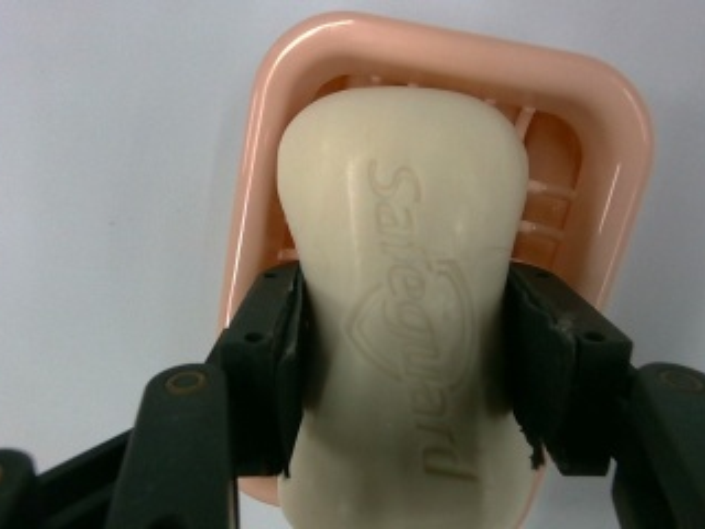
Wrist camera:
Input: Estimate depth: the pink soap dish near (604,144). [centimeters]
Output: about 9.8 centimeters
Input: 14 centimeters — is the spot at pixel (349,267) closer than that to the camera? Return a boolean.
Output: true
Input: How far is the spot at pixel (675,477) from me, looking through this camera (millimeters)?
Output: about 53 millimeters
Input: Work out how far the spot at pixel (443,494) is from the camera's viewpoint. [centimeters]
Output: about 8.2 centimeters
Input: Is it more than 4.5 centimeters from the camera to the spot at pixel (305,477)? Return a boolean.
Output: true
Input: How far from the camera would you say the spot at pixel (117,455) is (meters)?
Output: about 0.066 meters
